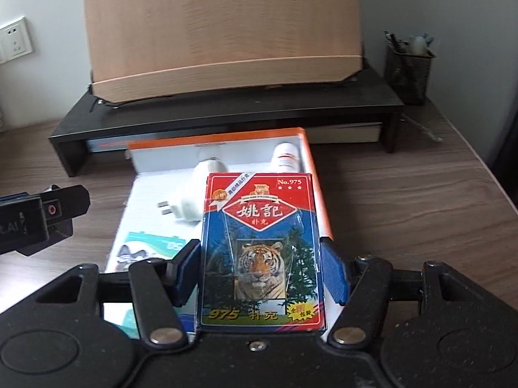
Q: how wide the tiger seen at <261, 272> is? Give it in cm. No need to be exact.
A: Roughly 2cm
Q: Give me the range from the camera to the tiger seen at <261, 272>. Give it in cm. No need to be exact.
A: Roughly 12cm
